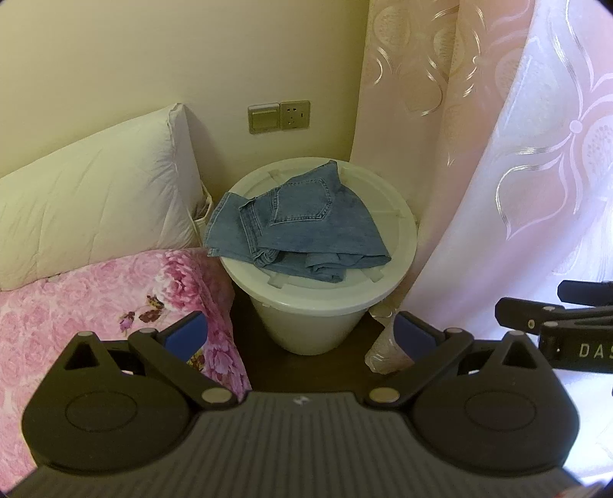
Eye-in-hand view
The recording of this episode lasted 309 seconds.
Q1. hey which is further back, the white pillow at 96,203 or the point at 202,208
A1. Looks like the point at 202,208.

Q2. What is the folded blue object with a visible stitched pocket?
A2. It is a folded denim garment.

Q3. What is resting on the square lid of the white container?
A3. The lid is round, not square; folded fabric rests on it.

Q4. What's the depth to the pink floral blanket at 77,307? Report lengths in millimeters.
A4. It's about 524 mm away.

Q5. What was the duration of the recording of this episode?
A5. The recording lasted 309 seconds.

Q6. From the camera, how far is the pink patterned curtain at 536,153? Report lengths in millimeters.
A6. Maybe 269 mm.

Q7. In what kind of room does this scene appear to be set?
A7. A bedroom.

